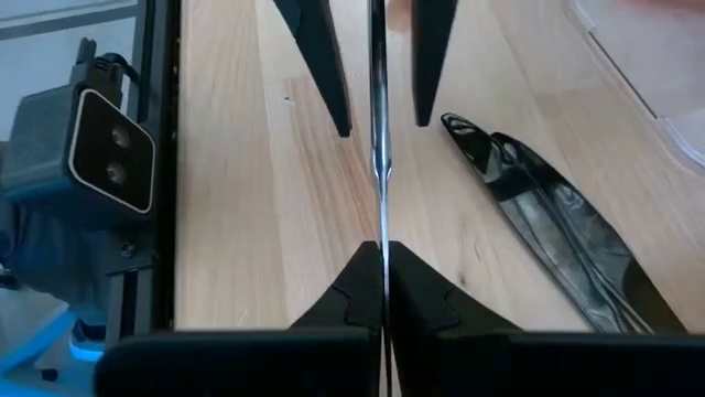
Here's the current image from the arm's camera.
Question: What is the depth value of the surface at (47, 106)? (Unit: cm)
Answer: 13.1

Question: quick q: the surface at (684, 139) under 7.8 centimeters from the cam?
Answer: no

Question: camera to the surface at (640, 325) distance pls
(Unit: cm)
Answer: 13.9

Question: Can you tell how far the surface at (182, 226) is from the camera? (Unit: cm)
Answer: 17.1

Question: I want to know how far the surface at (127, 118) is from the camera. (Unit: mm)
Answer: 157

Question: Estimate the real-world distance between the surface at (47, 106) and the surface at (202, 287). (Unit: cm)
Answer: 9.1

